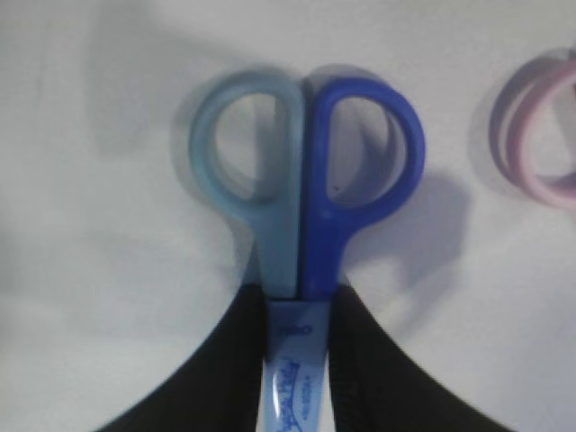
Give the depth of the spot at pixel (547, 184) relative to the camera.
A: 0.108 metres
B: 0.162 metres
A
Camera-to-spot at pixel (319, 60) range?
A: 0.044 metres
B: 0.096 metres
B
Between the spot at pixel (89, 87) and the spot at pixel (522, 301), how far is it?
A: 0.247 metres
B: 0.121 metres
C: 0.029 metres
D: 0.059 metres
B
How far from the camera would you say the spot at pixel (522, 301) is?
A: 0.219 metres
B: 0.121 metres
B
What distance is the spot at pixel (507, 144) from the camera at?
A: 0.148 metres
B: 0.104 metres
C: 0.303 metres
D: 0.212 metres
B
